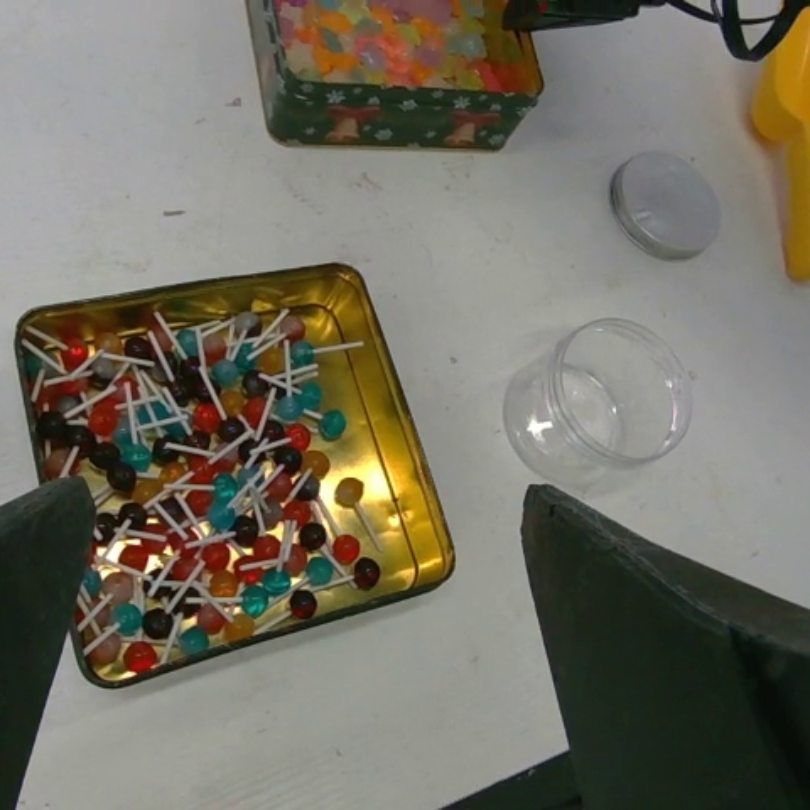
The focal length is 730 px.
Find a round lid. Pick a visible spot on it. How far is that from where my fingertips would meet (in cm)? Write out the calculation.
Where the fingertips would meet: at (304, 497), depth ≈ 14.9 cm
Round lid: at (664, 205), depth ≈ 51.3 cm
Ahead = object depth − fingertip depth = 51.3 − 14.9 = 36.4 cm
Right of the fingertips ≈ 24.2 cm
Down from the fingertips ≈ -16.5 cm
Straight-line distance = √(ahead² + right² + down²) = √(36.4² + 24.2² + (-16.5)²) = 46.7 cm
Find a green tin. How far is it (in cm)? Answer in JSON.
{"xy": [387, 115], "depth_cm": 44.7}
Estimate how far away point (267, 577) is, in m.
0.358
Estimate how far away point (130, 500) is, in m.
0.356
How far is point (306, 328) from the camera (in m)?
0.412
